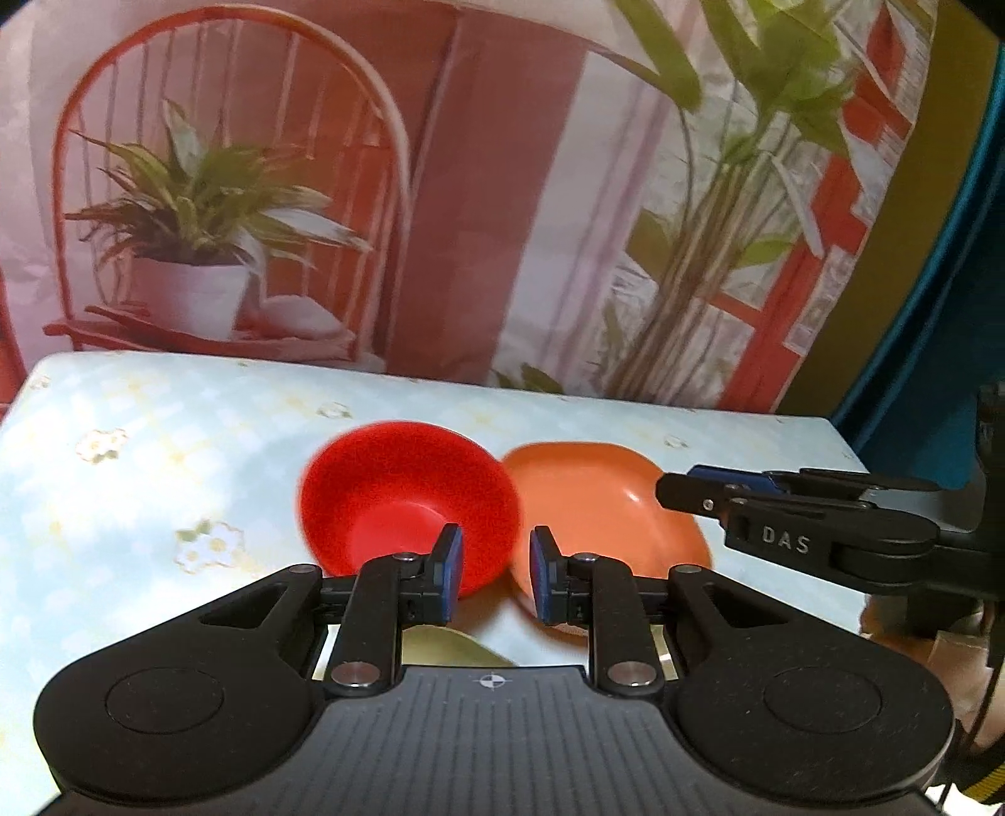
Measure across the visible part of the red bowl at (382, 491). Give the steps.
True size: about 11.3 cm
Edge pixels: (300, 486), (520, 522)
Size in the image = sqrt((520 - 300)^2 + (522 - 486)^2) = 223 px
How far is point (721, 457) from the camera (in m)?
0.416
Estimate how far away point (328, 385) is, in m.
0.370
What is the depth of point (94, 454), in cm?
24.9
